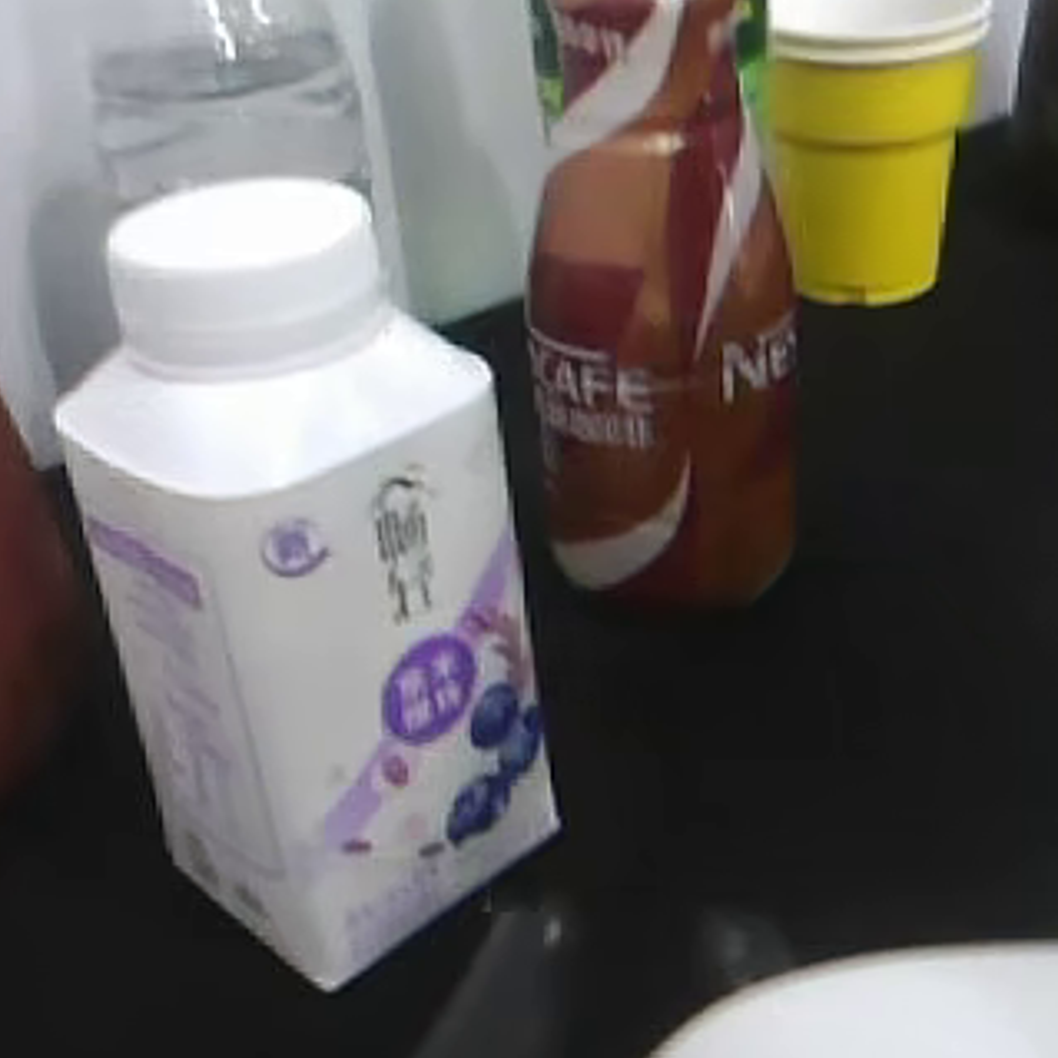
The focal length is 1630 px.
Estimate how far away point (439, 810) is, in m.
0.27
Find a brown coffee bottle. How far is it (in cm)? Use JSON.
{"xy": [661, 266], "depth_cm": 31.8}
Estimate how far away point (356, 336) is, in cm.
24.1
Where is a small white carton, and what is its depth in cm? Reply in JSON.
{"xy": [320, 582], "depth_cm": 23.7}
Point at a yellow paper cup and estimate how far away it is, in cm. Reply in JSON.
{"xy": [873, 114], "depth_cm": 47.2}
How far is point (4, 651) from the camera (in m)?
0.30
